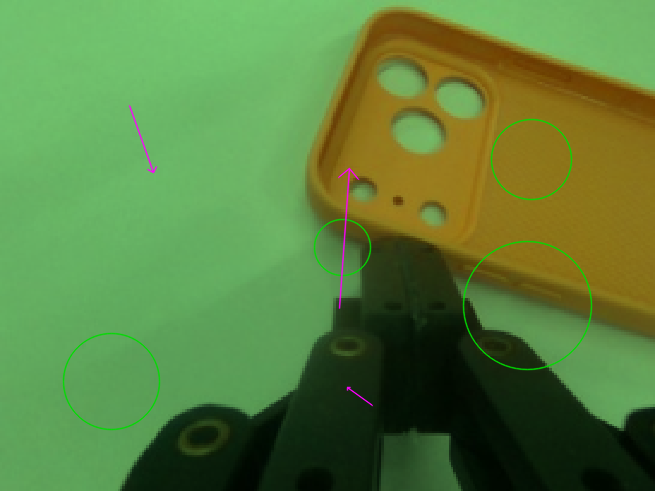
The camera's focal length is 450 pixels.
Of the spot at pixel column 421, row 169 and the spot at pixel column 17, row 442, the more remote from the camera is the spot at pixel column 421, row 169.
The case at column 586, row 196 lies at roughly 126 mm from the camera.
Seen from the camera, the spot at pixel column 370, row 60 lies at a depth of 141 mm.
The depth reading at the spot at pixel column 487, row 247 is 119 mm.
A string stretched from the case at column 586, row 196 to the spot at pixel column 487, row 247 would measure 36 mm.
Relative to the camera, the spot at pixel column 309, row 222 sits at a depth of 120 mm.
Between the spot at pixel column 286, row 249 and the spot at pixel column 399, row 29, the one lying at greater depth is the spot at pixel column 399, row 29.
